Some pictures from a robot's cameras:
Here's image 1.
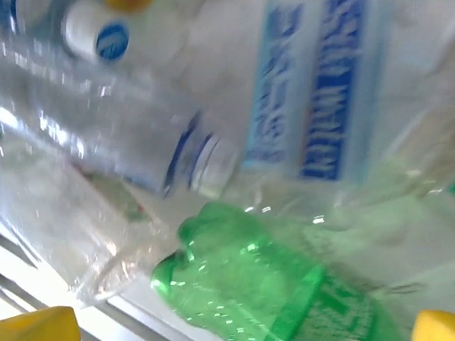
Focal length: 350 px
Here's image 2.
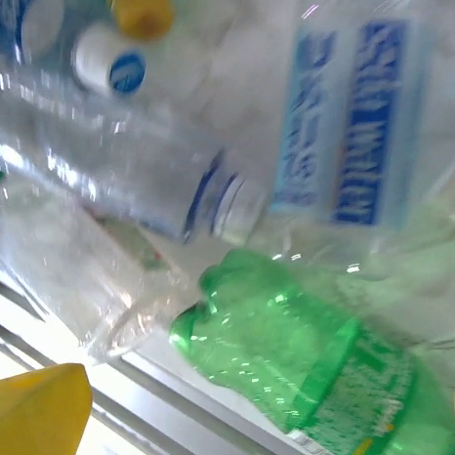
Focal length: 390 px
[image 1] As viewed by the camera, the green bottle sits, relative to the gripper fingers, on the right.
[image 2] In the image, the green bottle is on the right.
